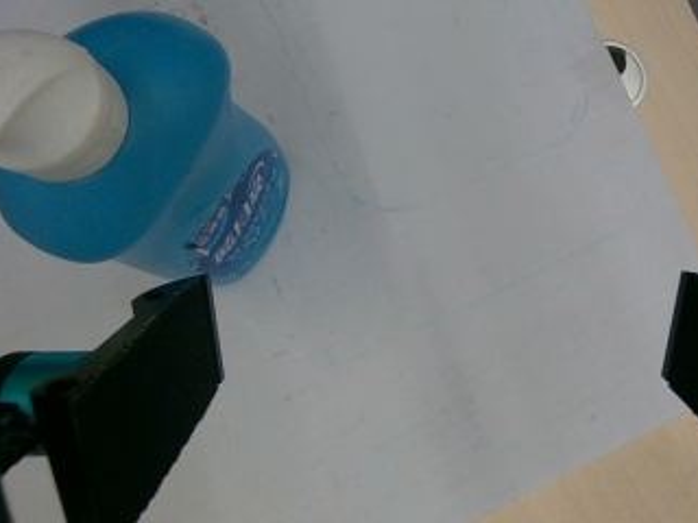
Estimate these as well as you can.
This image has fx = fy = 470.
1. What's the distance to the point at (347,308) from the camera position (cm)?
That's 29.1 cm.
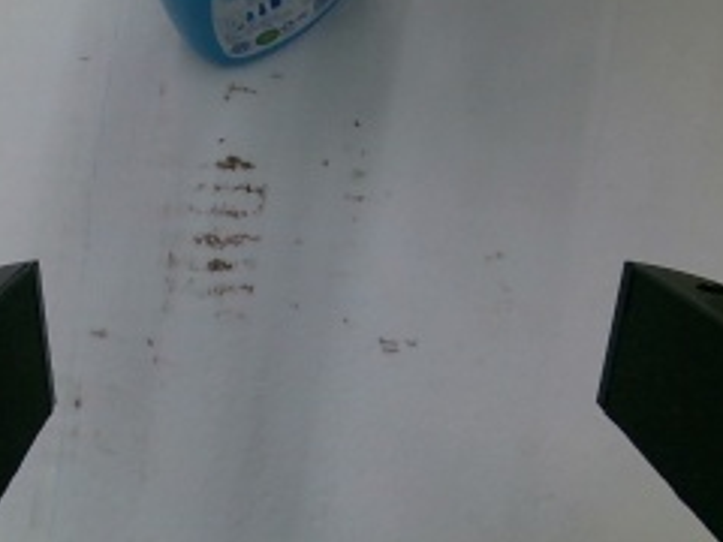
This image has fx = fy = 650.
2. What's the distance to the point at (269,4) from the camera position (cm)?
That's 24.2 cm.
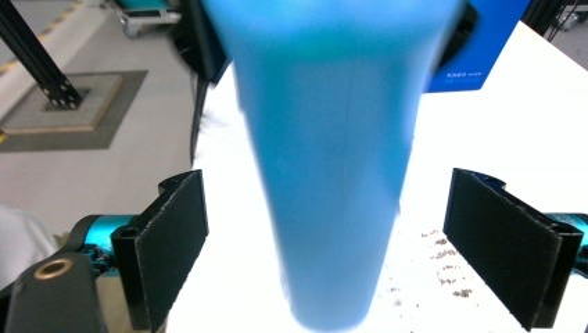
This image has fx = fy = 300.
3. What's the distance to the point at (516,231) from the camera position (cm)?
That's 6.9 cm.
